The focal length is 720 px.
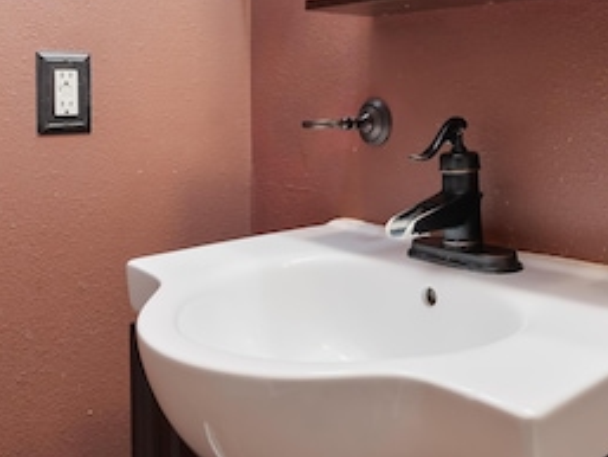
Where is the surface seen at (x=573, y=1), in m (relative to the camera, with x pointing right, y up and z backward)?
(0.33, 0.28, -0.83)

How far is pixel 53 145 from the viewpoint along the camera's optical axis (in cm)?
111

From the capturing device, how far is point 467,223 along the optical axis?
90cm

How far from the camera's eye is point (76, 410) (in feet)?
3.93

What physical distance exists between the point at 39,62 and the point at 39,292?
0.34 m

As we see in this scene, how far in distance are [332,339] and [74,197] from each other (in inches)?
18.4

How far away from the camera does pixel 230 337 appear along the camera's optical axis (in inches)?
34.8

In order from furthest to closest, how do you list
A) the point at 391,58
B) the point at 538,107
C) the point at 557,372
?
1. the point at 391,58
2. the point at 538,107
3. the point at 557,372

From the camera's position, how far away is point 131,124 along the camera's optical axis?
1.17 metres

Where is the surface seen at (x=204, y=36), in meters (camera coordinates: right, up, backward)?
(-0.17, 0.33, -1.23)

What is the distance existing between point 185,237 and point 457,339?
59 cm

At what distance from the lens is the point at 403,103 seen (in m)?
1.05

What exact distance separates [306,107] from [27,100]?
0.42m

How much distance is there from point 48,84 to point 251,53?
14.4 inches

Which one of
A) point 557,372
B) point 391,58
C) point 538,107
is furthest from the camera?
point 391,58

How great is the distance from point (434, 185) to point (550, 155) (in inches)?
7.7

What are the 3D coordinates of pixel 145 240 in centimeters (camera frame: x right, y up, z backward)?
(-25, -1, -122)

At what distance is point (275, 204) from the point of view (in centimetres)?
130

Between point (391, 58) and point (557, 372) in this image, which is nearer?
point (557, 372)

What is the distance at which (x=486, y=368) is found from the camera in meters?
0.56

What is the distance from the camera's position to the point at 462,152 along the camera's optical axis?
2.94ft

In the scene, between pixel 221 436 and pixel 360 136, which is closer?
pixel 221 436

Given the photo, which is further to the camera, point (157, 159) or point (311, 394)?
point (157, 159)
